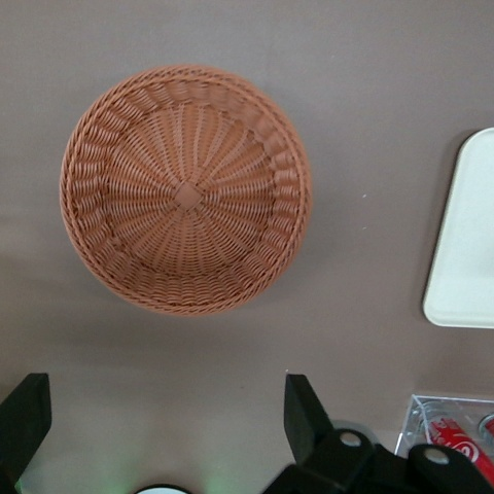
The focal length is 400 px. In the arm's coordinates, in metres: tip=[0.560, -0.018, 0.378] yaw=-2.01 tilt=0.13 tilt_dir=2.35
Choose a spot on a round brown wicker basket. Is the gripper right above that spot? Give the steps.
Round brown wicker basket: pixel (187, 184)
Where the gripper would land: (201, 213)
Gap right in the picture ≈ -0.017 m
Gap up in the picture ≈ 0.036 m
Picture right, in the arm's axes = (cos(yaw), sin(yaw)) = (cos(-2.01), sin(-2.01)) = (-0.425, -0.905)
Picture up, in the arm's axes = (-sin(yaw), cos(yaw)) = (0.905, -0.425)
Move = gap right × picture right + gap up × picture up = -0.017 × (-0.425, -0.905) + 0.036 × (0.905, -0.425) = (0.040, 0.000) m
Goal = tip + move = (0.560, -0.018) + (0.040, 0.000) = (0.600, -0.018) m
Distance to move = √(0.040² + 0.000²) = 0.040 m
Lined up (within 0.02 m)? 0.040 ≥ 0.02, so no
